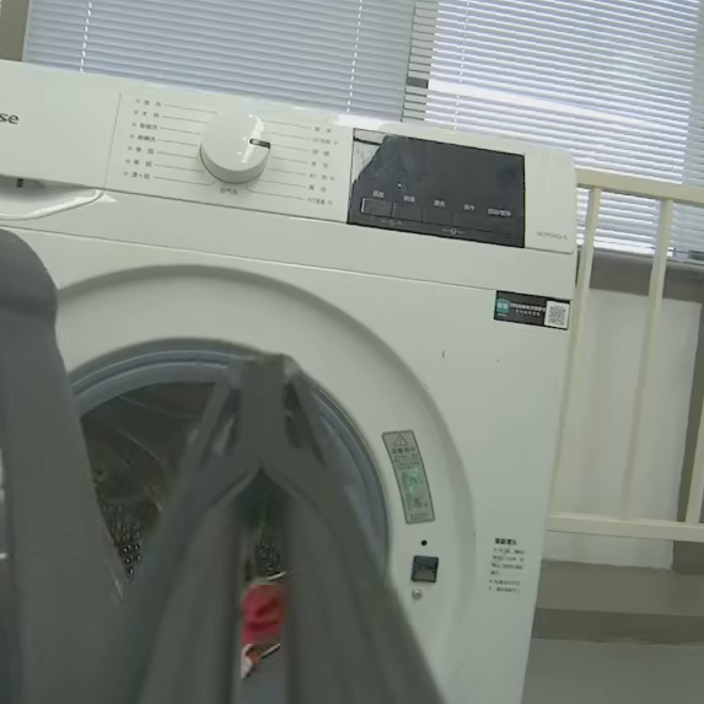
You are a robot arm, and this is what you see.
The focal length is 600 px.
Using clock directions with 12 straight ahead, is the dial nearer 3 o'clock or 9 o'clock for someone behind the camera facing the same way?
9 o'clock
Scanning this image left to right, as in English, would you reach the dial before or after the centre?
before
